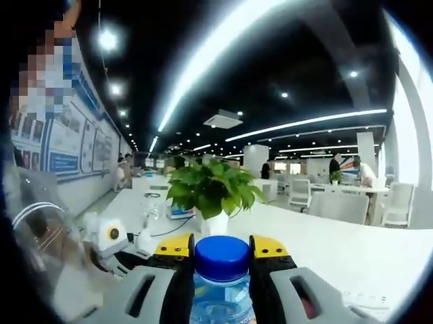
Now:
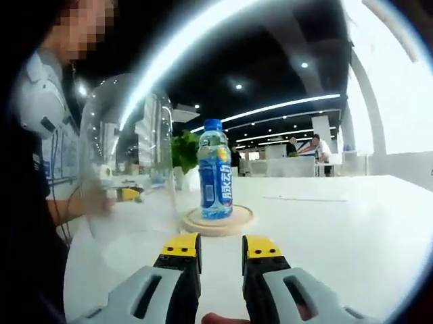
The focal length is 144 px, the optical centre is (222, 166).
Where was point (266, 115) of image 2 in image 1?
[311, 128]
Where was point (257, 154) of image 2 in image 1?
[298, 166]
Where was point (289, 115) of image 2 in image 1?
[334, 128]
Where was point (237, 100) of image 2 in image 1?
[280, 110]
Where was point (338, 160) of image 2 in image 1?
[381, 186]
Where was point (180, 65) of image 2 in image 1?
[220, 68]
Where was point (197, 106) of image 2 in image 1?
[240, 113]
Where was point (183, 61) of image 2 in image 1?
[221, 63]
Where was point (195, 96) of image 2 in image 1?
[238, 102]
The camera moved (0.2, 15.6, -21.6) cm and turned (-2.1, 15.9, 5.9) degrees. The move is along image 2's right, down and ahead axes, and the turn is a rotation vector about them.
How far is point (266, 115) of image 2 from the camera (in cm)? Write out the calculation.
Same point in image 1: (311, 128)
Lens distortion: too large to triangulate
Depth by eye ≈ 451.9 cm
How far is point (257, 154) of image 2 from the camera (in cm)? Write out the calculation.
Same point in image 1: (298, 166)
Lens distortion: too large to triangulate
Depth by eye ≈ 518.0 cm
